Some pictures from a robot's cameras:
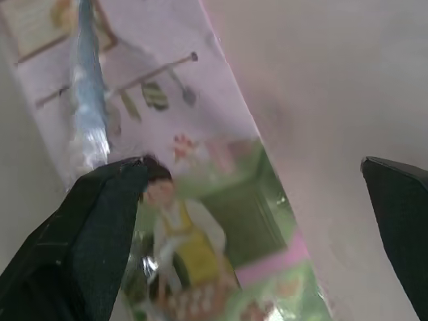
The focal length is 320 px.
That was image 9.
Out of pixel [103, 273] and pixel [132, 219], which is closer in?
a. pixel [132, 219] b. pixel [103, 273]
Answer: b
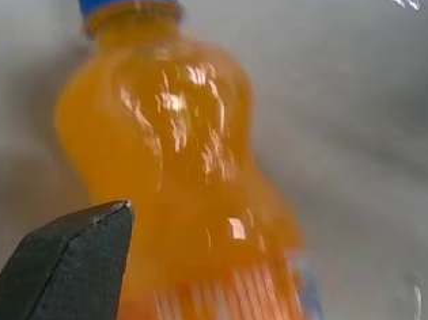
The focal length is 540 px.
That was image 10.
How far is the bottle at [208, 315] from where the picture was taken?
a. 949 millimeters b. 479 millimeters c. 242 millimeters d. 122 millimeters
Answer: d
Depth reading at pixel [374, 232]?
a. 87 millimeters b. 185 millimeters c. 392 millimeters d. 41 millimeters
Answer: b
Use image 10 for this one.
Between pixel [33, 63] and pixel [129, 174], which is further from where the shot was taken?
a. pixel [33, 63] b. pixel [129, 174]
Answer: a
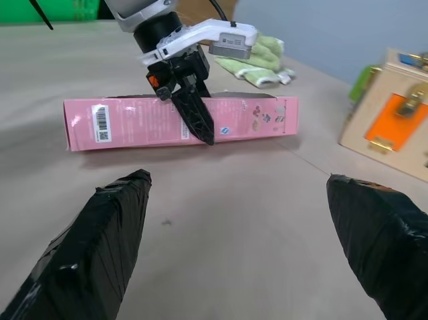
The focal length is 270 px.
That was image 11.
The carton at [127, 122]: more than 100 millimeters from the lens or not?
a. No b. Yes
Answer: b
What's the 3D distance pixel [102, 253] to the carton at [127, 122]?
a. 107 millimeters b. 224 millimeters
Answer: b
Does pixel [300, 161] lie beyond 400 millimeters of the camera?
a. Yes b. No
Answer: b
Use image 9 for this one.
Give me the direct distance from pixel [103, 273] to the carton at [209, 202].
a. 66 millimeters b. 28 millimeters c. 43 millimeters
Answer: c
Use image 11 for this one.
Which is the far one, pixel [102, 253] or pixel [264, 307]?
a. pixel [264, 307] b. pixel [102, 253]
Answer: a
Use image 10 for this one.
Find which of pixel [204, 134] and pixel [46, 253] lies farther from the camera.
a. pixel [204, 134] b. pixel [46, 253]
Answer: a
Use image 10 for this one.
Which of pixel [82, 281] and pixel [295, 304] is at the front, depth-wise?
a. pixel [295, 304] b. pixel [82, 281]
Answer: b
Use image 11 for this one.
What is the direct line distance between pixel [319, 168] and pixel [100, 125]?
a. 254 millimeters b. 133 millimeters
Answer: a
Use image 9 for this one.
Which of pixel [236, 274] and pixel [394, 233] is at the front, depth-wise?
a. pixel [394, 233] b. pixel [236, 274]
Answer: a
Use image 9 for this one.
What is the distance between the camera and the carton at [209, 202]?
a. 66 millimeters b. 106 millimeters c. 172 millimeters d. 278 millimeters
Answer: b
